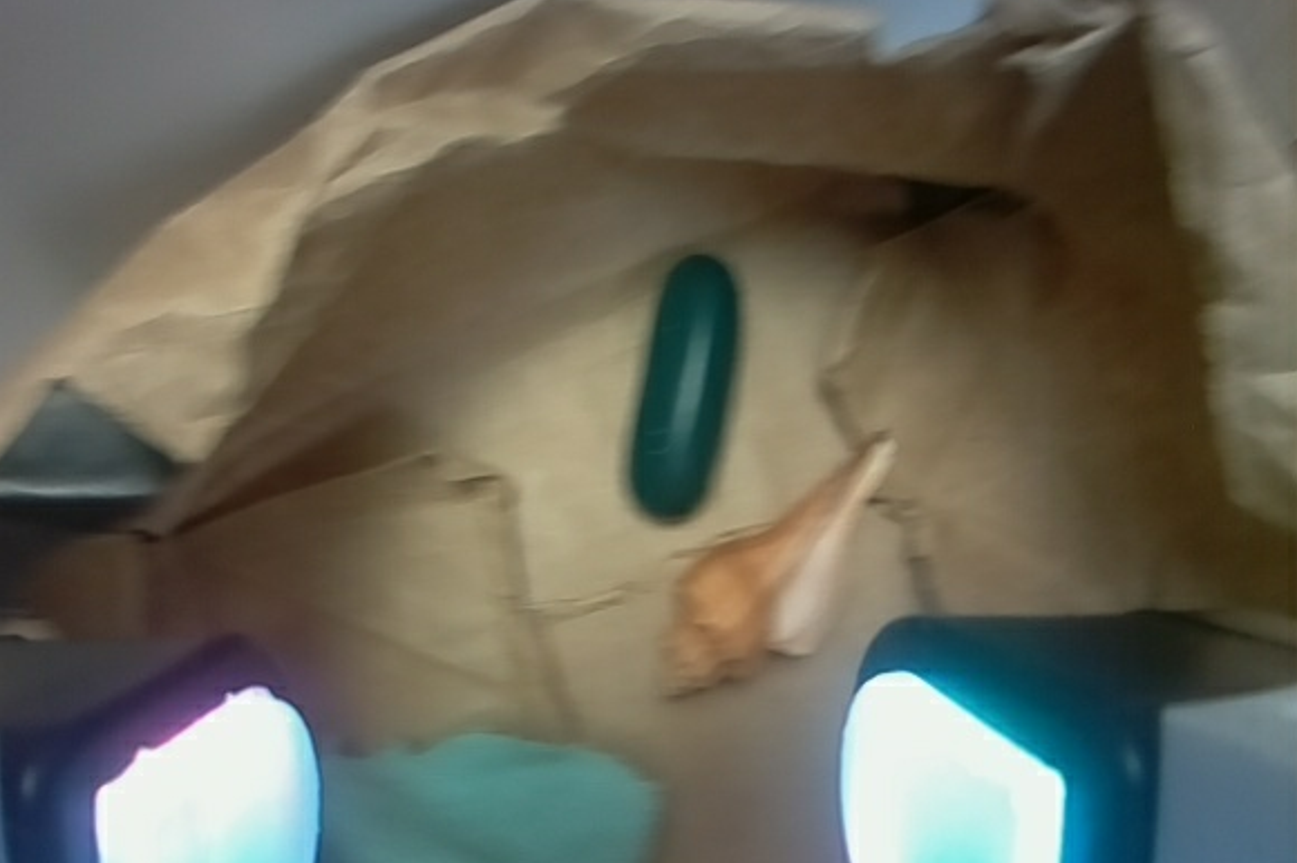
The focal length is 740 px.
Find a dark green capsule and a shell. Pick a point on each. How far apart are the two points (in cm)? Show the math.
Dark green capsule: at (680, 385), depth ~ 19.3 cm
Shell: at (770, 577), depth ~ 18.2 cm
Offset in the image plane ~ 5.2 cm
Depth offset = 19.3 - 18.2 = 1.1 cm
Distance = sqrt(offset in the image plane**2 + depth offset**2) = sqrt(5.2**2 + 1.1**2) = 5.3 cm
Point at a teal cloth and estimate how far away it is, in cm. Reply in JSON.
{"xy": [481, 846], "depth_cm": 16.4}
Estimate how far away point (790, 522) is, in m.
0.189
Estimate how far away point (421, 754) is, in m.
0.183
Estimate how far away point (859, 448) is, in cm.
20.1
